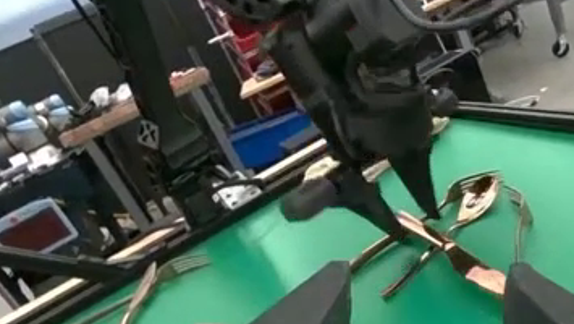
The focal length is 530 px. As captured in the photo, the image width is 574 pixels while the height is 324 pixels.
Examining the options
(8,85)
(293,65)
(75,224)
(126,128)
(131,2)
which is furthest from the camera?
(8,85)

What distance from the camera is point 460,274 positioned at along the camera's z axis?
383mm

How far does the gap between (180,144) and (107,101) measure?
7.724 feet

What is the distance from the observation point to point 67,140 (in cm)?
269.3

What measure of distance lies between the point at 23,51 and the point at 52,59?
0.707 feet

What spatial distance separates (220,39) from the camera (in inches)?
148.87

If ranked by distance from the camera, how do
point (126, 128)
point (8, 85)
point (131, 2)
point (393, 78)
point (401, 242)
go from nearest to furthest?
1. point (393, 78)
2. point (401, 242)
3. point (131, 2)
4. point (126, 128)
5. point (8, 85)

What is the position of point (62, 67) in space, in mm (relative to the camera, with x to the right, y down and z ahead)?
(-1515, -643, 3943)

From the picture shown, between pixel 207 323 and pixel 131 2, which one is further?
pixel 131 2

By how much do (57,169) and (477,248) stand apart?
2596 mm

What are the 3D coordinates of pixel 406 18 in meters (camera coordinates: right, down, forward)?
(0.085, -0.100, 0.364)

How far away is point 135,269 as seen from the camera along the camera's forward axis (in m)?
0.747

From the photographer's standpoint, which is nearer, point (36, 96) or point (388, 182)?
point (388, 182)

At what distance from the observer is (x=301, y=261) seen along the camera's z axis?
1.812ft

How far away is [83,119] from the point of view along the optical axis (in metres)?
2.846

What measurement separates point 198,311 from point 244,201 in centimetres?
24.4

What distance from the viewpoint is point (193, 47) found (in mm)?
3936

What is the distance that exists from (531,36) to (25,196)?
13.362ft

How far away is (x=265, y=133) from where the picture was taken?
3252 millimetres

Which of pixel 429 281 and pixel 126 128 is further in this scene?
pixel 126 128

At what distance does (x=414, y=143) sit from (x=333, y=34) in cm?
11.0

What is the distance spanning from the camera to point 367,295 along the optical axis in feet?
1.405

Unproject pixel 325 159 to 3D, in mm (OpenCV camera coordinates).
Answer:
(56, -3, 721)
